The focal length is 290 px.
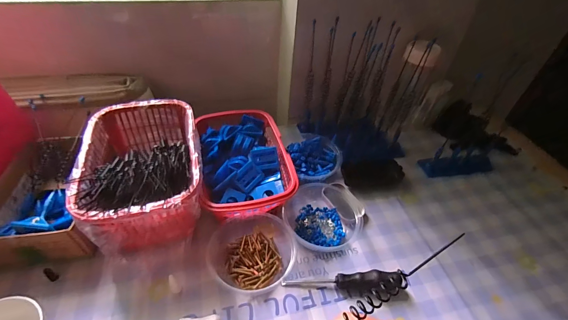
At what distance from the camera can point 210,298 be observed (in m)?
0.378

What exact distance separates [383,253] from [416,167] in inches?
8.21

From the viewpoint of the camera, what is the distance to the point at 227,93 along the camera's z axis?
877 millimetres

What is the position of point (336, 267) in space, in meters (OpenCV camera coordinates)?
(0.075, 0.155, 0.415)

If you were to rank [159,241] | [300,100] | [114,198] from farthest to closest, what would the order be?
[300,100], [159,241], [114,198]

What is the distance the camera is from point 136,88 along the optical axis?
52.4 cm

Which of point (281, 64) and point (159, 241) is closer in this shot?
point (159, 241)

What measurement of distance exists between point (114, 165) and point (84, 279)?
0.509ft

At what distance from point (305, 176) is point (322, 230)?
0.097 m

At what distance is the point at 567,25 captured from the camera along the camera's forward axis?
0.490 metres

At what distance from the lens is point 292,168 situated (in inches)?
17.64

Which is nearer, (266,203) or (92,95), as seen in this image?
(266,203)

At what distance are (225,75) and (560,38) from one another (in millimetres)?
749

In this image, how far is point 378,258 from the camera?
43.0 centimetres

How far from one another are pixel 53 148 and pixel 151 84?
1.220 ft

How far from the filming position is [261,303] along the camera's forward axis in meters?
0.377

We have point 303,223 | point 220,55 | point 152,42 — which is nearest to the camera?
point 303,223

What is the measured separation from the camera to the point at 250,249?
0.411 meters

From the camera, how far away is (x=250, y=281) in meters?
0.382

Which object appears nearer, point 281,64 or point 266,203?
point 266,203

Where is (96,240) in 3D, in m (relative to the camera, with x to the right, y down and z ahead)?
(-0.228, 0.098, 0.352)

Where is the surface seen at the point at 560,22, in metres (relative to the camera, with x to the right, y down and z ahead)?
(0.478, -0.238, 0.499)

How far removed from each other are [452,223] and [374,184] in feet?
0.443
